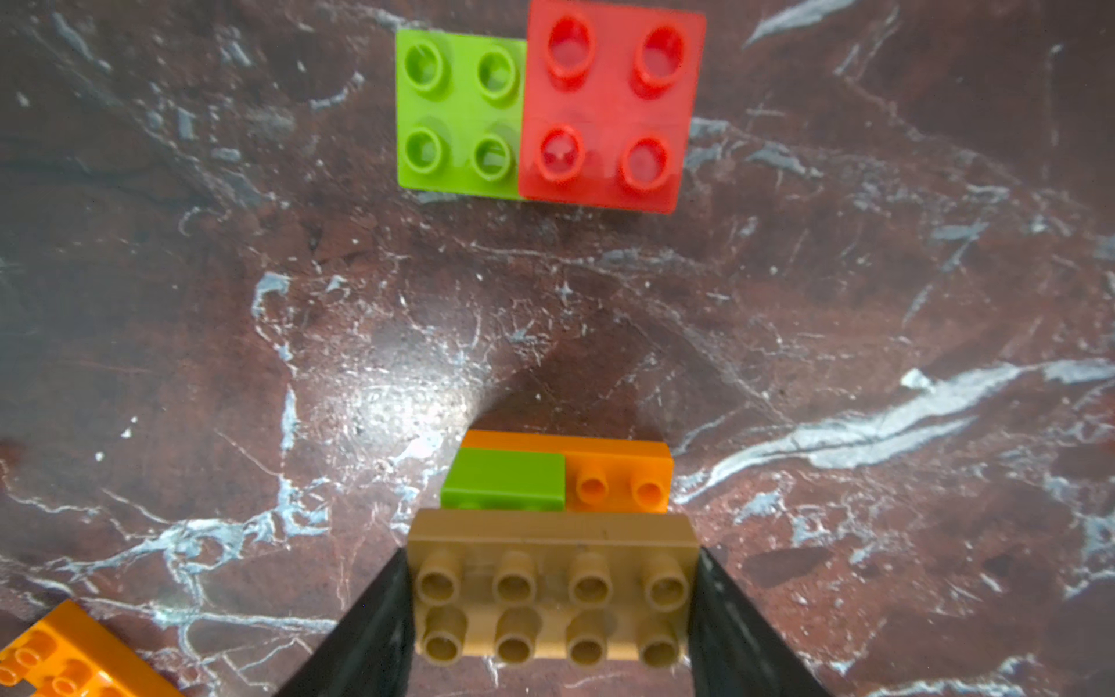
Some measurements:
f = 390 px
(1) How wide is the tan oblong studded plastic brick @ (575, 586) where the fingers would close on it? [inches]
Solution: 1.3
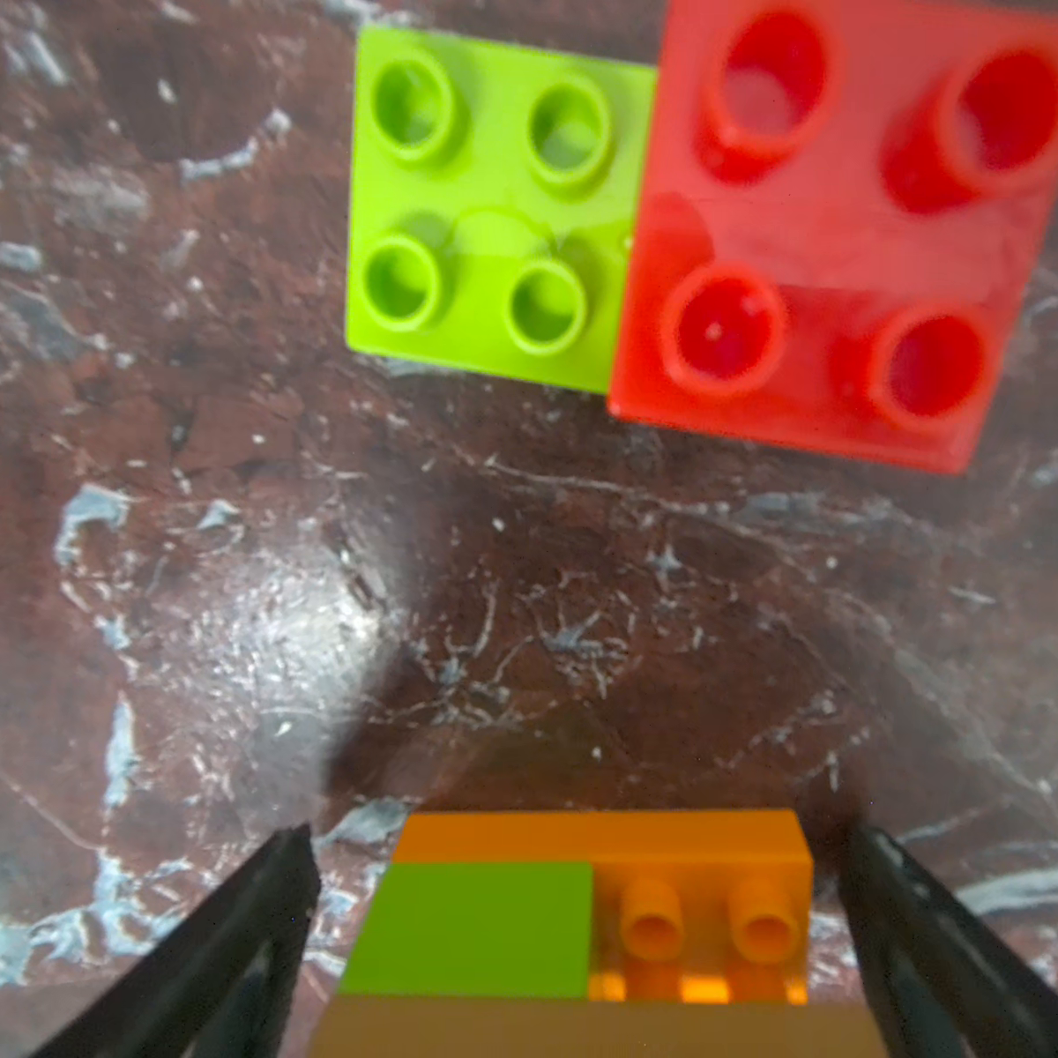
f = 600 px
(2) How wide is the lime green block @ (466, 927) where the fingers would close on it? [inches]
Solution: 0.7
